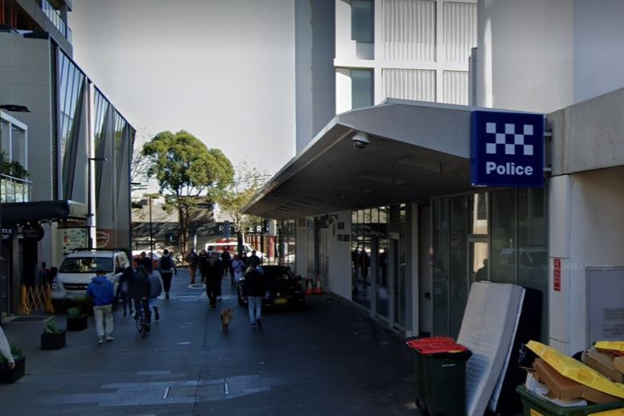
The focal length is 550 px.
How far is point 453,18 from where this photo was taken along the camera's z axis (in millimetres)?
27109

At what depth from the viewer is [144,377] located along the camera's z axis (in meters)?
9.08

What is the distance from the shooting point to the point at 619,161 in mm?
5312

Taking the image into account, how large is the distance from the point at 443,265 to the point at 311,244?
15926 millimetres

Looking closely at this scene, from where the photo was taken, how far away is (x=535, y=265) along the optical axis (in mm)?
7020

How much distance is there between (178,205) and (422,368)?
147ft

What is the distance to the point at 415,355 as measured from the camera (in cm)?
694

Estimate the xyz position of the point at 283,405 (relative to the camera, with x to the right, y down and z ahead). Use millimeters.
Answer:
(-377, 2643, 7352)

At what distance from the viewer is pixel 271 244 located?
5109 centimetres

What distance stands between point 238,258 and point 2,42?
1282 cm

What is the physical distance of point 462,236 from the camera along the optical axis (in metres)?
9.34

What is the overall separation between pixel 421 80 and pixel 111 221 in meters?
22.8

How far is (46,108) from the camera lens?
22.5 meters

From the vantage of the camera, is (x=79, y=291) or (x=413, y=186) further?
(x=79, y=291)

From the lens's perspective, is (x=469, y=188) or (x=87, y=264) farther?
(x=87, y=264)

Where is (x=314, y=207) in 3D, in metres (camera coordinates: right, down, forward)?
(0.08, -0.01, 19.17)

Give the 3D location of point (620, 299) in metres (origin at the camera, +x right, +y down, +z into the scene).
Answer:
(3.54, 1.05, 6.29)

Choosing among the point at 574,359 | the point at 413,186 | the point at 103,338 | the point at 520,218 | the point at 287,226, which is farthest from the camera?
the point at 287,226

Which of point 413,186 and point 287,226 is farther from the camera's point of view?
point 287,226

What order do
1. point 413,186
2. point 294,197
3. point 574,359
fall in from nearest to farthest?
point 574,359
point 413,186
point 294,197

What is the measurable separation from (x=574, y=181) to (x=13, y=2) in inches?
1189

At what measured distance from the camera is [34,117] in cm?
2244

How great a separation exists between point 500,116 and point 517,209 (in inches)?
64.6
